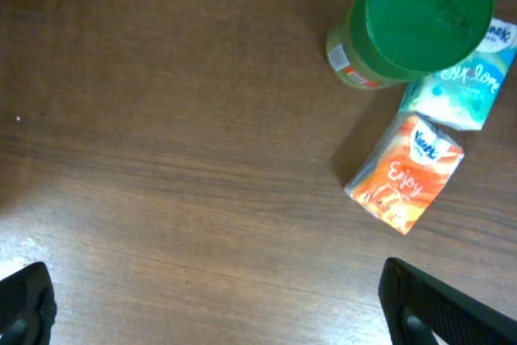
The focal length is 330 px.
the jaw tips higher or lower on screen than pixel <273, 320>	higher
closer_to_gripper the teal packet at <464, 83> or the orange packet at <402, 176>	orange packet
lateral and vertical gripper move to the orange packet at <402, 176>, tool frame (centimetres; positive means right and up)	(13.4, -4.3)
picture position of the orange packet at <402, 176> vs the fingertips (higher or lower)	higher
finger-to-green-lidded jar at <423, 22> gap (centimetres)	17.5
